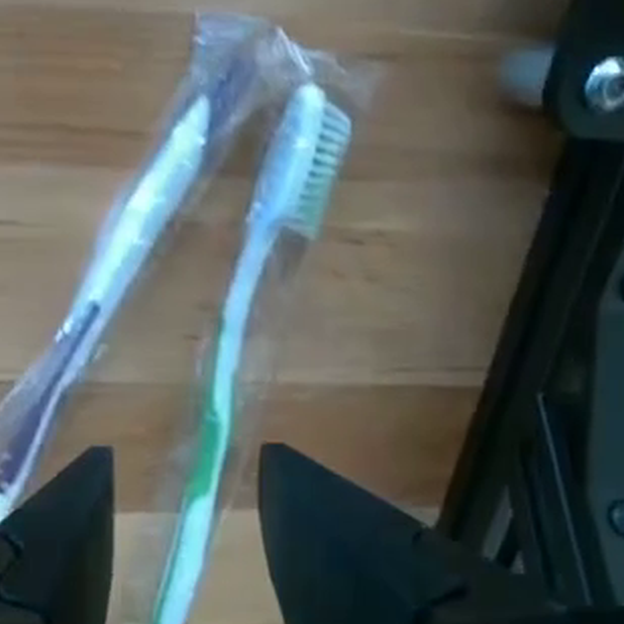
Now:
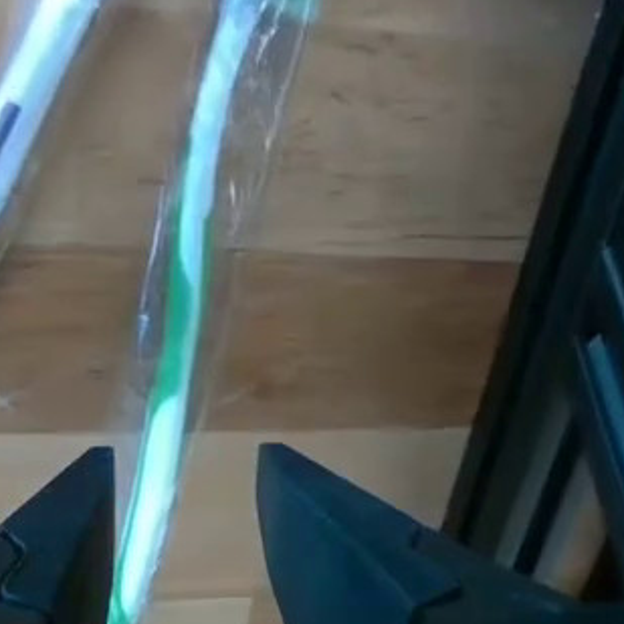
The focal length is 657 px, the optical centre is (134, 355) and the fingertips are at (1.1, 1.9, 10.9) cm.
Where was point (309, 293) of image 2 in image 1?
[315, 412]
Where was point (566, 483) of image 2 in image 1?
[509, 566]
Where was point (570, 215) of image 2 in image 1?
[519, 360]
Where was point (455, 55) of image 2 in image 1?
[429, 244]
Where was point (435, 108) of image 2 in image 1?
[414, 281]
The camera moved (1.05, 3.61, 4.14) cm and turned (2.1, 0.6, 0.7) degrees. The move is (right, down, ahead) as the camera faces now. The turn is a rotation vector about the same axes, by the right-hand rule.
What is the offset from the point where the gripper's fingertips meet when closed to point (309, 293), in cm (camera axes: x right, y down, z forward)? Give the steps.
In image 1: (315, 412)
Lens distortion: small
Without the rotation = (315, 412) rotated by (-2.1, -0.6, -0.7) degrees = (309, 434)
Parallax in y = 434 - 293 = 141 px
Pixels from centre = 434 - 355 = 79 px
Depth = (focal length * move down - pixels from centre * move ahead) / parallax = (657 * 3.61 - 79 * 4.14) / 141 = (2371.77 - 327.06) / 141 = 2044.71 / 141 = 14.5 cm
Right of the camera = (x - centre x) * depth / focal length = (309 - 134) * 14.5 / 657 = 3.9 cm
Down from the camera = (y - centre y) * depth / focal length = (293 - 355) * 14.5 / 657 = -1.4 cm
From the fingertips = (right, down, depth) - fingertips = (3.9, -1.4, 14.5) - (1.1, 1.9, 10.9) = (2.8, -3.3, 3.6) cm
Would closing now pinch that exact spot? no
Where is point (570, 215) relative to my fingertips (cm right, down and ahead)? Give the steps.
In image 1: (519, 360)
Lens distortion: small
Without the rotation = (519, 360) rotated by (-2.1, -0.6, -0.7) degrees = (510, 379)
Parallax in y = 379 - 215 = 164 px
Pixels from centre = 379 - 355 = 24 px
Depth = (focal length * move down - pixels from centre * move ahead) / parallax = (657 * 3.61 - 24 * 4.14) / 164 = (2371.77 - 99.36) / 164 = 2272.41 / 164 = 13.9 cm
Right of the camera: about 9.4 cm
Down from the camera: about -3.0 cm
From the fingertips = (right, down, depth) - fingertips = (9.4, -3.0, 13.9) - (1.1, 1.9, 10.9) = (8.3, -4.9, 3.0) cm
Would closing now pinch that exact spot? no
